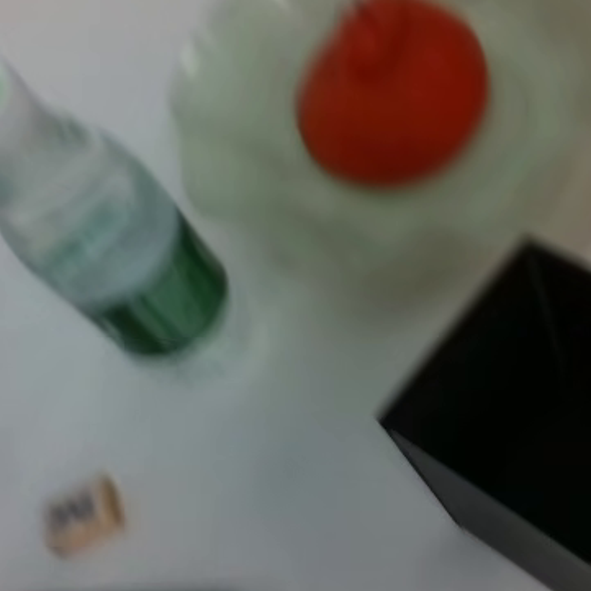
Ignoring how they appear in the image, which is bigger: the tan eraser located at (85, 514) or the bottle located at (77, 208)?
bottle
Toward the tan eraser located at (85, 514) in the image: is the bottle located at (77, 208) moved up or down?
down
